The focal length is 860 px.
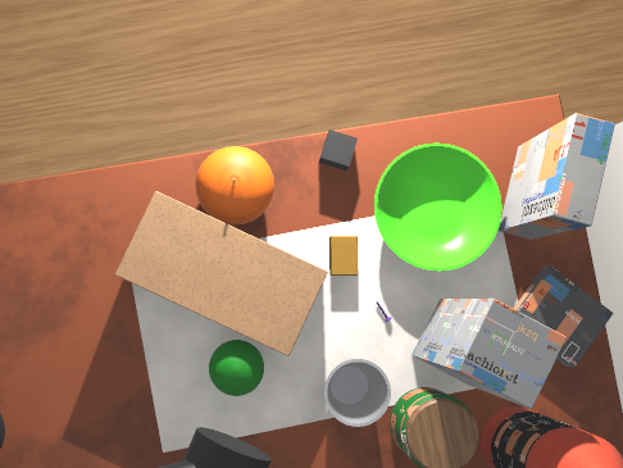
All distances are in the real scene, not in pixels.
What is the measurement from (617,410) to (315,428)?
12.67 inches

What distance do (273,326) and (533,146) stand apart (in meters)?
0.321

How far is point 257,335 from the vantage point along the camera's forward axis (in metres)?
0.843

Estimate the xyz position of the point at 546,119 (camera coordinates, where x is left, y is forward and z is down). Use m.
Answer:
(-0.257, 0.946, -0.125)

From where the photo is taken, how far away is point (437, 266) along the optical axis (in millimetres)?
894

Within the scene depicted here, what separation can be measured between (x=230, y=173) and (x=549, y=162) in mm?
305

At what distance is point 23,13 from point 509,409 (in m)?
1.265

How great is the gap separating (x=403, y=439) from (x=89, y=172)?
42.6 cm

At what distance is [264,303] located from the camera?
0.846 m

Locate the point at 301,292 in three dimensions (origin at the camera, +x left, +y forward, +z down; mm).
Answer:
(10, 850, 58)

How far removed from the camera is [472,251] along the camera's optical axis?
2.958ft

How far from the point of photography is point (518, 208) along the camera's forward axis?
876 millimetres

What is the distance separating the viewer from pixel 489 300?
28.61 inches

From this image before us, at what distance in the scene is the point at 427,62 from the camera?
173.2cm

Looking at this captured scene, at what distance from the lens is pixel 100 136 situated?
1675 mm

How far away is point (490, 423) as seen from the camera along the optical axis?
35.54 inches

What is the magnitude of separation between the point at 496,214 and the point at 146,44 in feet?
3.333

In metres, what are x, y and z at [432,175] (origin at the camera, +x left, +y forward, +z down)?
(-0.130, 0.927, -0.063)
